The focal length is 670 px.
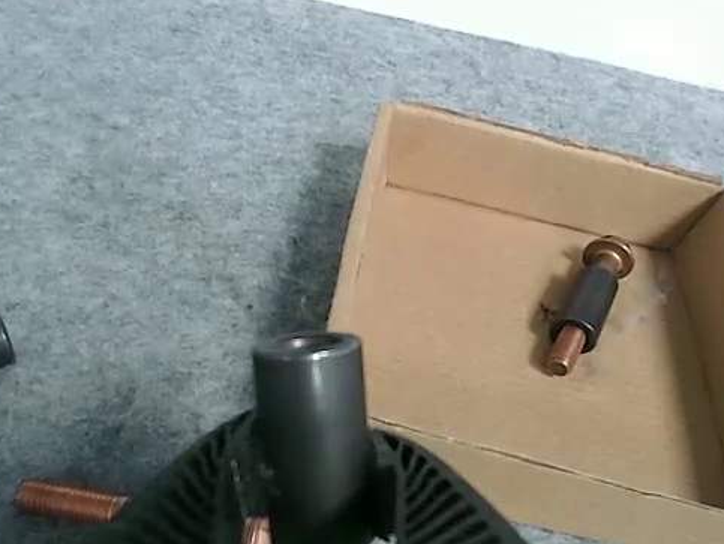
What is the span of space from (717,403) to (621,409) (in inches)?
1.49

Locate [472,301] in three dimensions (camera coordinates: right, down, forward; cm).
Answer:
(4.4, 1.2, 26.7)

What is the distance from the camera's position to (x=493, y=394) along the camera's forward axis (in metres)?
0.24

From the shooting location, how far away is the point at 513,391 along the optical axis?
0.24 m

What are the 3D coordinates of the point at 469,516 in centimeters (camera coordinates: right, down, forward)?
(1.6, 3.6, 9.8)

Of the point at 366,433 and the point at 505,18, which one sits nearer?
the point at 366,433

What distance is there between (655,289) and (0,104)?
294 millimetres

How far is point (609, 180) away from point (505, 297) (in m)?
0.07

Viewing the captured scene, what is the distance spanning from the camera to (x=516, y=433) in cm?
22.8

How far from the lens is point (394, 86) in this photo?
1.216ft

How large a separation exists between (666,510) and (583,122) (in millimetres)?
251

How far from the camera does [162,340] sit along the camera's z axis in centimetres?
22.6

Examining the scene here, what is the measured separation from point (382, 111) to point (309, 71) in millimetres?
104

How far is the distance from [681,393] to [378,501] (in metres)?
0.18

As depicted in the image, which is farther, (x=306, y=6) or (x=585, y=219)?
(x=306, y=6)

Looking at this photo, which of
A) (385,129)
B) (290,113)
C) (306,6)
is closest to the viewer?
(385,129)

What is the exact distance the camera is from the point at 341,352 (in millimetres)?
107

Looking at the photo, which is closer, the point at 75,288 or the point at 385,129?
the point at 75,288

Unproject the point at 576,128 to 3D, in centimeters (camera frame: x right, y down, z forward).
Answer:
(11.7, -7.9, 37.7)

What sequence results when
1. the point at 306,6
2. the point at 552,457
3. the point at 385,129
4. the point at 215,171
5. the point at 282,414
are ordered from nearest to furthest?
1. the point at 282,414
2. the point at 552,457
3. the point at 385,129
4. the point at 215,171
5. the point at 306,6

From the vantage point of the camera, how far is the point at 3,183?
0.864 feet

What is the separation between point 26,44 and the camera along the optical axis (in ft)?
1.09

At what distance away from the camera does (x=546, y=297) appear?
0.908ft
